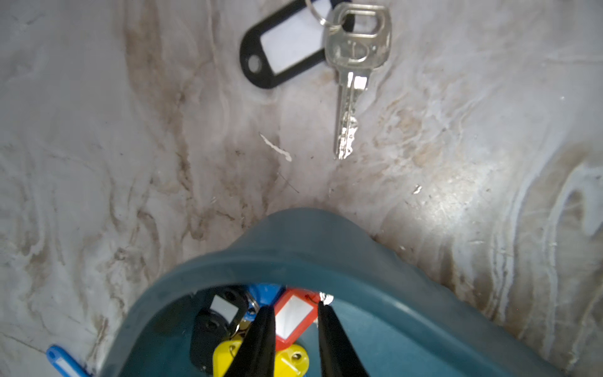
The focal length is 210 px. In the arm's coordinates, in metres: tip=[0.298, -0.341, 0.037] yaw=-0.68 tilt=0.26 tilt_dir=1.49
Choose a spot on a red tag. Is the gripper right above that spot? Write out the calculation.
Red tag: pixel (293, 318)
Where the gripper would land: (303, 290)
Gap right in the image ~ -0.005 m
Gap up in the image ~ -0.017 m
Image right, in the arm's axes = (cos(yaw), sin(yaw)) = (cos(-0.68), sin(-0.68)) = (0.778, -0.629)
Image up, in the arm's axes = (-sin(yaw), cos(yaw)) = (0.629, 0.778)
Move = gap right * image right + gap up * image up = -0.005 * (0.778, -0.629) + (-0.017) * (0.629, 0.778) = (-0.015, -0.010) m
Goal = tip + move = (0.298, -0.341) + (-0.015, -0.010) = (0.283, -0.351) m
Length of the move = sqrt((-0.015)**2 + (-0.010)**2) = 0.018 m
Lined up (within 0.02 m)? 0.018 < 0.02, so yes
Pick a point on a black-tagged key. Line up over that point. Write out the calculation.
Black-tagged key: pixel (353, 49)
Where the gripper would land: (303, 290)
Gap right in the image ~ 0.020 m
Gap up in the image ~ 0.104 m
Image right, in the arm's axes = (cos(yaw), sin(yaw)) = (cos(-0.68), sin(-0.68)) = (0.778, -0.629)
Image up, in the arm's axes = (-sin(yaw), cos(yaw)) = (0.629, 0.778)
Move = gap right * image right + gap up * image up = 0.020 * (0.778, -0.629) + 0.104 * (0.629, 0.778) = (0.081, 0.068) m
Goal = tip + move = (0.298, -0.341) + (0.081, 0.068) = (0.379, -0.273) m
Length of the move = sqrt(0.081**2 + 0.068**2) = 0.106 m
Lined up before moving (within 0.02 m)? 0.106 >= 0.02, so no
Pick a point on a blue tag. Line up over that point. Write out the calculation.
Blue tag: pixel (62, 359)
Where the gripper would land: (303, 290)
Gap right in the image ~ -0.206 m
Gap up in the image ~ -0.094 m
Image right, in the arm's axes = (cos(yaw), sin(yaw)) = (cos(-0.68), sin(-0.68)) = (0.778, -0.629)
Image up, in the arm's axes = (-sin(yaw), cos(yaw)) = (0.629, 0.778)
Move = gap right * image right + gap up * image up = -0.206 * (0.778, -0.629) + (-0.094) * (0.629, 0.778) = (-0.219, 0.056) m
Goal = tip + move = (0.298, -0.341) + (-0.219, 0.056) = (0.079, -0.285) m
Length of the move = sqrt((-0.219)**2 + 0.056**2) = 0.226 m
Lined up before moving (within 0.02 m)? 0.226 >= 0.02, so no
